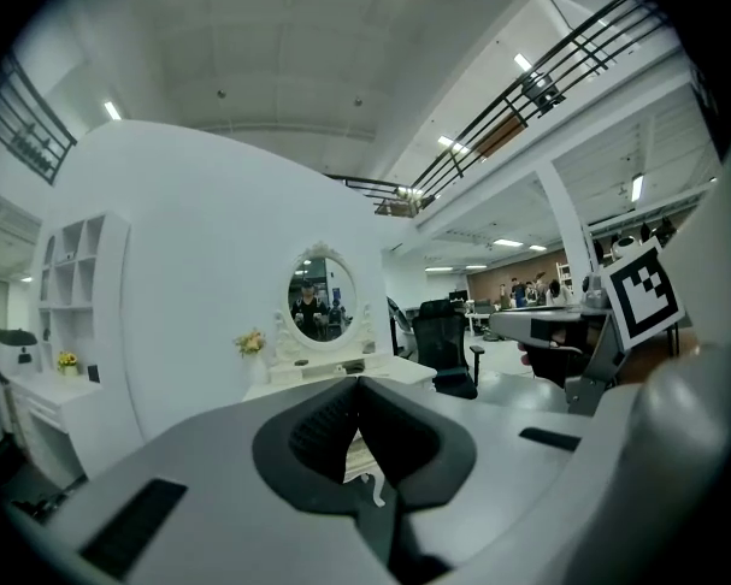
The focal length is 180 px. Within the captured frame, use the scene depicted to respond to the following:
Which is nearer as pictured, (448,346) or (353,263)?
(353,263)

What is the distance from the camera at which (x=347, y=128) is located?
404.3cm

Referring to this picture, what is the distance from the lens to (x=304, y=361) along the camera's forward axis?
3.478 ft

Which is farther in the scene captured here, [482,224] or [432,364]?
[482,224]

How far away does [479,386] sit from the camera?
2030 millimetres

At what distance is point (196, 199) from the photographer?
0.94 metres

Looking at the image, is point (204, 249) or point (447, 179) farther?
point (447, 179)

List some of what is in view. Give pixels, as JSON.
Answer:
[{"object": "dressing table", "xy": [332, 374]}]

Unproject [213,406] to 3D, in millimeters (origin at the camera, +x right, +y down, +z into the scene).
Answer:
(-982, 757, 862)

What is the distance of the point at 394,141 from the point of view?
4155 millimetres

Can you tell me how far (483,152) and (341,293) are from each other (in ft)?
10.56

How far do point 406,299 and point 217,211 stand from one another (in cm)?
468.5

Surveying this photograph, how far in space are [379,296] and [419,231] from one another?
9.462 feet

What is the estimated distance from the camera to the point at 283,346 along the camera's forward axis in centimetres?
106.9

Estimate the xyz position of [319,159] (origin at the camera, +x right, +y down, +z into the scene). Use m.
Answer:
(-1.477, -4.395, 5.071)

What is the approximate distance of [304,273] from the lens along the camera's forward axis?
1.21 metres

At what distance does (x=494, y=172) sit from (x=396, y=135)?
3465 mm

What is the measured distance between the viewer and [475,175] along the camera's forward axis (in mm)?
2145
